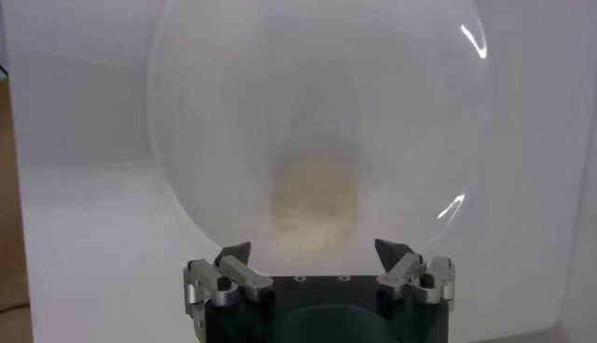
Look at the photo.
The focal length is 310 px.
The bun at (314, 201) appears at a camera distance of 286 mm.
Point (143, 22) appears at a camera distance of 236 mm.
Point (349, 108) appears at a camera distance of 283 mm.
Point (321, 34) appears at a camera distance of 264 mm.
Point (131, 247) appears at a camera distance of 256 mm.
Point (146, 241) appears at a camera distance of 259 mm.
